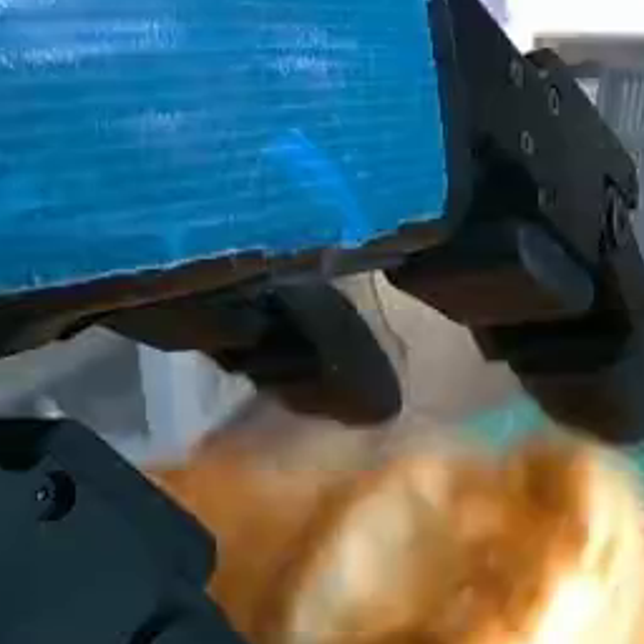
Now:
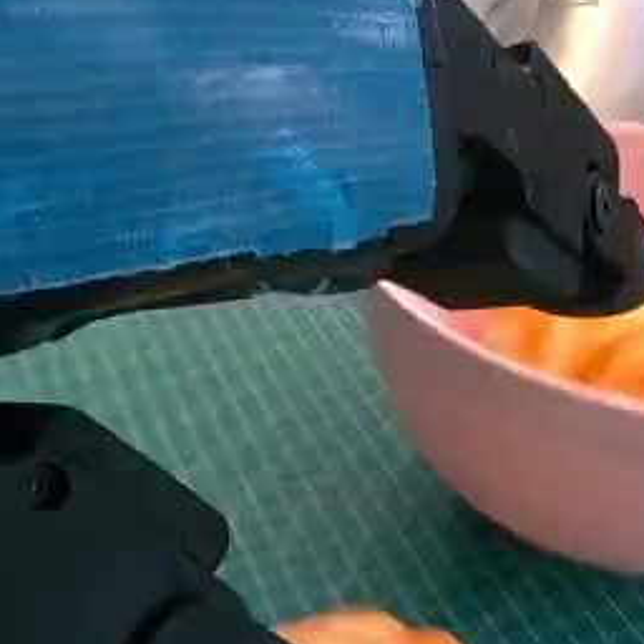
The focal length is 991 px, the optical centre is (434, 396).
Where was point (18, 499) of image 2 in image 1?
on the gripper
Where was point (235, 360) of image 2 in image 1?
out of view
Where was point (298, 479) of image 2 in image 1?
out of view
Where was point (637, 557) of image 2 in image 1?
out of view
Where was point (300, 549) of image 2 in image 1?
out of view
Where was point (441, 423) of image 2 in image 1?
out of view
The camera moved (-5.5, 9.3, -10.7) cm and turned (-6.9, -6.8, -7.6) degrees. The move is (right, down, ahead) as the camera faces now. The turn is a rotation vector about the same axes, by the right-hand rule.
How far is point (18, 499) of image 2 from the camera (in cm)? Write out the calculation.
Same point in image 1: it moves with the camera, so can't triangulate
Depth ≈ 8.0 cm
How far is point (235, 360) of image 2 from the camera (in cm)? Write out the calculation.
Same point in image 1: out of view, so can't triangulate
Depth ≈ 39.5 cm
